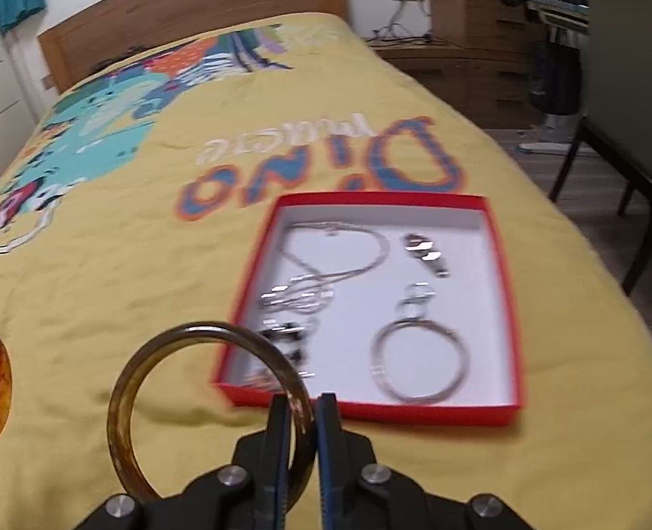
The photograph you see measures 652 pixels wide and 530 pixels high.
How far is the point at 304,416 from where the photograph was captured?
0.351ft

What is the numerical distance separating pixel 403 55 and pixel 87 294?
154.8cm

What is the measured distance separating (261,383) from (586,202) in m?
1.45

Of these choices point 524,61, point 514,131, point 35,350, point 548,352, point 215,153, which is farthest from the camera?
point 514,131

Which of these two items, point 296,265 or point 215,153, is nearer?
point 296,265

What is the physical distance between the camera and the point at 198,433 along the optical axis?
9.13 inches

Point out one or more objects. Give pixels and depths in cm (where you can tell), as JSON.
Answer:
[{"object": "red-rimmed jewelry box", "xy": [503, 325], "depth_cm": 24.6}, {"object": "silver chain necklace", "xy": [344, 259]}, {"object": "large silver hoop", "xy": [419, 366]}]

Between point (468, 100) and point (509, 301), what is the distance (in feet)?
5.33

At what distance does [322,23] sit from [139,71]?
0.76 m

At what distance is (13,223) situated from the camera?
54.4 centimetres

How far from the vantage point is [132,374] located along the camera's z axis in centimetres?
11.3

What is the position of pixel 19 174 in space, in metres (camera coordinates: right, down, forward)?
(-0.903, -0.310, 0.780)

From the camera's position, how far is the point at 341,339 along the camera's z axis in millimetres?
278

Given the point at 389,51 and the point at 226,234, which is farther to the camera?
the point at 389,51

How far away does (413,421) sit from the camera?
8.30 inches

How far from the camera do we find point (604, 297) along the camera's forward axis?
272mm

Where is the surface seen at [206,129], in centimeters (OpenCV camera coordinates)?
(-22.5, -26.5, 64.1)

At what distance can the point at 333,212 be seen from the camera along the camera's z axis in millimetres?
361
